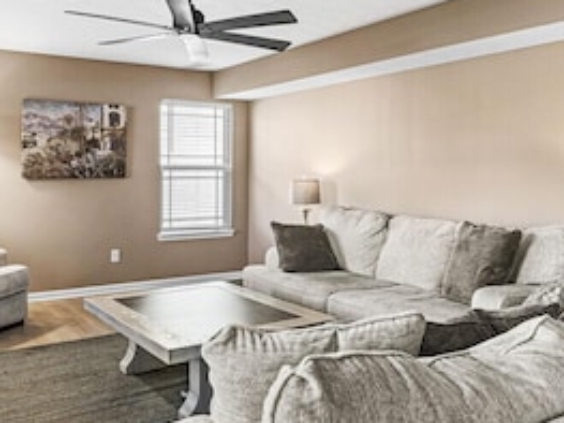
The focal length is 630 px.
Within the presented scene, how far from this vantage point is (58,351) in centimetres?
440

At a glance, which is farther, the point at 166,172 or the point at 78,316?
the point at 166,172

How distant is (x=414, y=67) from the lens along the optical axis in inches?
197

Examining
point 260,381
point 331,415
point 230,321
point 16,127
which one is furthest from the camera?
point 16,127

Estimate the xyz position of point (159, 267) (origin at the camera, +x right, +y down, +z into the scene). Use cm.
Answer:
(-130, 58, 678)

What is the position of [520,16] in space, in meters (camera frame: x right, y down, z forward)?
(1.42, -1.17, 3.67)

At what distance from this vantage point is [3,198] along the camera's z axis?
19.2 ft

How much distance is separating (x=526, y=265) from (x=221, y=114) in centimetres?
420

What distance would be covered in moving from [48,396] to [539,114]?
11.5ft

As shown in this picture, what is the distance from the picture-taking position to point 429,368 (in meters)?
1.24

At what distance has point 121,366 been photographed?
4043 mm

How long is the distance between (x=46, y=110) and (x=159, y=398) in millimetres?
3506

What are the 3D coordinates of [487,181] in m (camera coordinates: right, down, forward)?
(1.49, -0.23, 4.52)

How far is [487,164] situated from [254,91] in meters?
2.80

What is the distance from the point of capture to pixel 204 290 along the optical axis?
13.6 ft

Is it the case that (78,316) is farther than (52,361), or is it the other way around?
(78,316)

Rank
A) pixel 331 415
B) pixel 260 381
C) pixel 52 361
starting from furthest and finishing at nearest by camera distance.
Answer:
1. pixel 52 361
2. pixel 260 381
3. pixel 331 415

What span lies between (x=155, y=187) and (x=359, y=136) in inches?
91.7

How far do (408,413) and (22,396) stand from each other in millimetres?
3067

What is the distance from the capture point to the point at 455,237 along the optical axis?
14.1 feet

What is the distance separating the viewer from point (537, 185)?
4.18 meters

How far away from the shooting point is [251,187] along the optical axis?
7.26 meters

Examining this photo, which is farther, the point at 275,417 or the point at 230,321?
the point at 230,321
